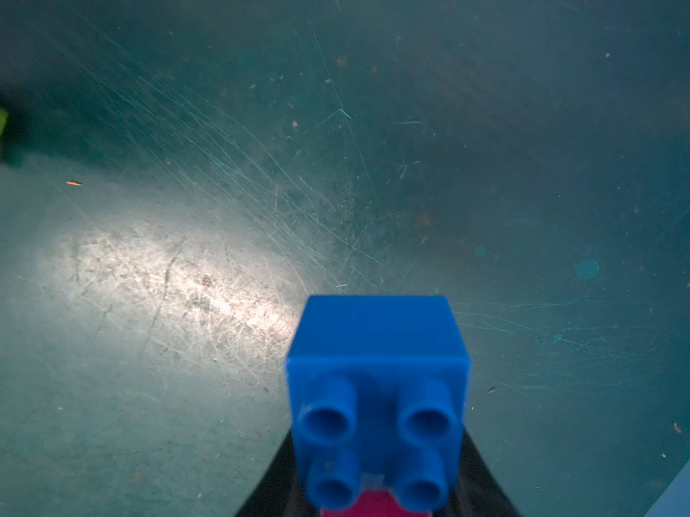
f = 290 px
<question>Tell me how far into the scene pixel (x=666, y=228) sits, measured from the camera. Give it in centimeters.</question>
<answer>19.5 centimeters.</answer>
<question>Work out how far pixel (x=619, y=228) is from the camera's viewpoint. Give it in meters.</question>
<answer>0.191 meters.</answer>
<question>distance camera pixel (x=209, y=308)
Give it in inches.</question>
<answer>7.2 inches.</answer>
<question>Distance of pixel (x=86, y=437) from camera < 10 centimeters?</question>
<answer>No.</answer>
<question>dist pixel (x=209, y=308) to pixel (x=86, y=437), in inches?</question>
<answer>4.5 inches.</answer>
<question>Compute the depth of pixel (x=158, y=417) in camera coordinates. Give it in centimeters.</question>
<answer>20.0 centimeters.</answer>
